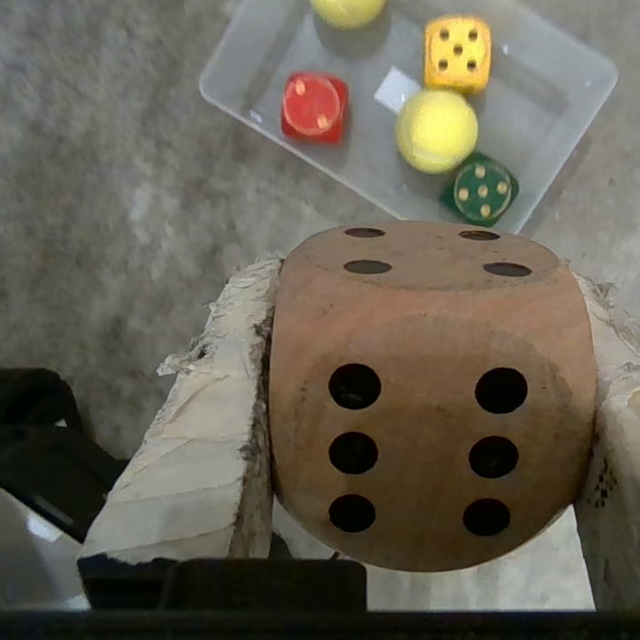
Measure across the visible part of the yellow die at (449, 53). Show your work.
True size ≈ 5.1 cm
Endpoints: (424, 53), (491, 53)
Size in the image = 491 − 424 = 67 px
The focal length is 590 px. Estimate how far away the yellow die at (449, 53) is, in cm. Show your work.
Depth = focal length × true size ÷ size in the image = 590 × 5.1 ÷ 67 = 44.9 cm
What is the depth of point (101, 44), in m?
0.503
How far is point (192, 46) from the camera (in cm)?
50.0
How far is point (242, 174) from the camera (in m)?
0.517
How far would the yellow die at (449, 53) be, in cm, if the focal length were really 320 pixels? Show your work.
Depth = focal length × true size ÷ size in the image = 320 × 5.1 ÷ 67 = 24.4 cm
